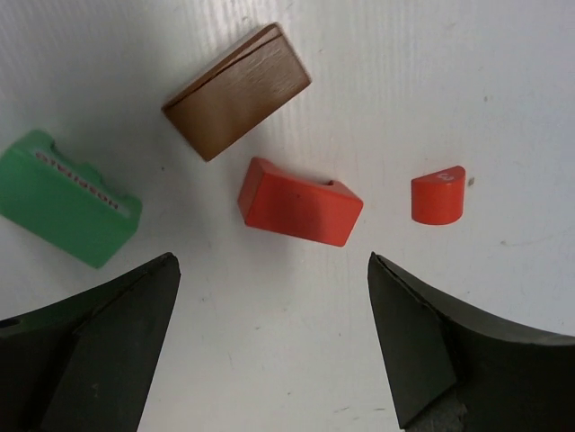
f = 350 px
(1) Using the usual image convention with the origin at the top-left corner, which has a greater row index: the red block at pixel column 282, row 202 or the brown bar?
Solution: the red block
(2) If the picture were gradually cropped from its left side, which of the green block at pixel column 57, row 197 or the brown bar would survive longer?
Solution: the brown bar
(3) Seen from behind a backlit sign showing this photo, does the brown bar appear to the left or right of the green block at pixel column 57, row 197?
Solution: left
